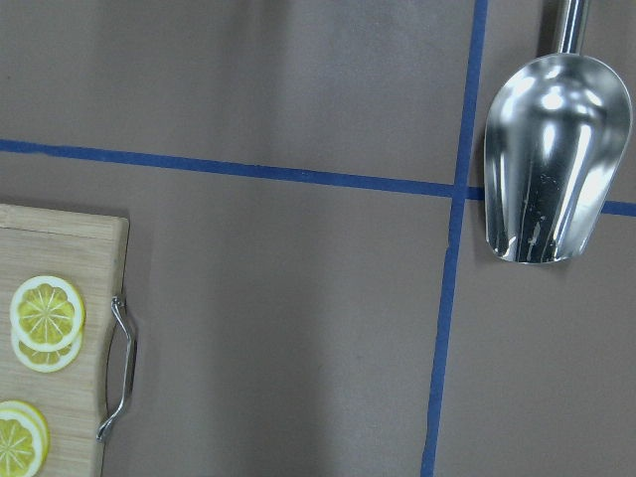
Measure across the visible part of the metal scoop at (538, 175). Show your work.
Physical size ~ 14.8 cm
Edge pixels: (505, 260), (586, 56)
Size in the image = sqrt((586 - 505)**2 + (260 - 56)**2) = 219 px
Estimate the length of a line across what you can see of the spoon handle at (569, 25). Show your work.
Physical size ~ 1.7 cm
Edge pixels: (559, 23), (584, 28)
Size in the image = sqrt((584 - 559)**2 + (28 - 23)**2) = 25 px
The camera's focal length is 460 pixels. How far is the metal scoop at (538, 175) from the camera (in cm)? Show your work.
Depth = focal length * physical size / size in the image = 460 * 14.8 / 219 = 31.1 cm
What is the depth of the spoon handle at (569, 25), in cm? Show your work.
Depth = focal length * physical size / size in the image = 460 * 1.7 / 25 = 31.3 cm
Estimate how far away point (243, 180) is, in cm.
37.0
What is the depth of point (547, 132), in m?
0.318
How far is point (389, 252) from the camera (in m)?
0.362
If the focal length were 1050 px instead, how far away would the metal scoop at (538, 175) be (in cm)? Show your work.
Depth = focal length * physical size / size in the image = 1050 * 14.8 / 219 = 71.0 cm
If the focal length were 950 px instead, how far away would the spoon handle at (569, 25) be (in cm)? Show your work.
Depth = focal length * physical size / size in the image = 950 * 1.7 / 25 = 64.6 cm
